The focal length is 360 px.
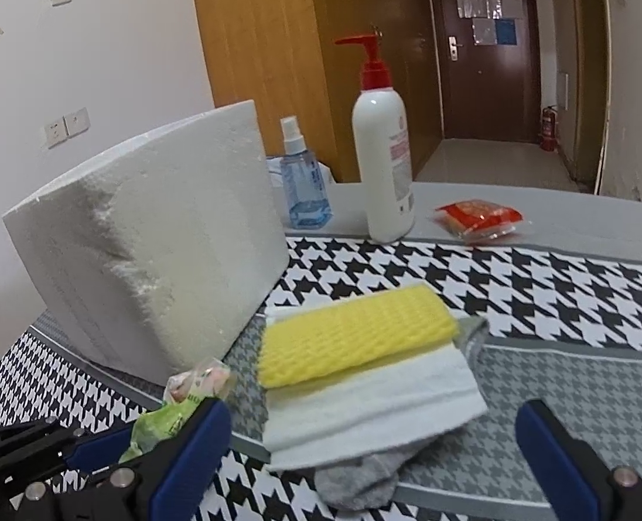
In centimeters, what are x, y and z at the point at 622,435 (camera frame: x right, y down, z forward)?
(16.1, 9.2, 12.5)

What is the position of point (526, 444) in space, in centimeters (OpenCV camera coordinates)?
(6.2, 5.6, 8.6)

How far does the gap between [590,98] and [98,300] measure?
9.223ft

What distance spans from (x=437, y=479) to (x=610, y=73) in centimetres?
206.4

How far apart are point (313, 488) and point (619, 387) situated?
0.191 m

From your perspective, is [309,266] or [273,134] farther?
[273,134]

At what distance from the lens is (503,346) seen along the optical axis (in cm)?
20.6

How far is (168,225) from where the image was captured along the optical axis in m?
0.204

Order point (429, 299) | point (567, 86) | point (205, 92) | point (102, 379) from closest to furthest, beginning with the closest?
point (429, 299)
point (102, 379)
point (205, 92)
point (567, 86)

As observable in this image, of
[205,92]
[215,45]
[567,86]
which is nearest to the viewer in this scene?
[215,45]

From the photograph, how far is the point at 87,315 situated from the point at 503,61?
151.11 inches

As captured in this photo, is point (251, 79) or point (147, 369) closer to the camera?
point (147, 369)

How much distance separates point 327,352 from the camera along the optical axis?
19.3 centimetres

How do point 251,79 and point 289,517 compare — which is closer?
point 289,517

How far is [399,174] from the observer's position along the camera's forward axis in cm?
32.1

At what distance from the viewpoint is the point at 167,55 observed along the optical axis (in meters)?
1.259

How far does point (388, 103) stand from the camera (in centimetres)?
29.1

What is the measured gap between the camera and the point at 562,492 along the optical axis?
60 mm

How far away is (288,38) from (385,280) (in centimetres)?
134.6

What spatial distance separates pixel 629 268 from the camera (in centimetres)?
23.6

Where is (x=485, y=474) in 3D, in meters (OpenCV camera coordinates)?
(0.078, 0.104, 0.139)

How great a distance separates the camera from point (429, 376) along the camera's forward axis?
16.4 centimetres

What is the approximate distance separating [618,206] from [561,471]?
1.399ft
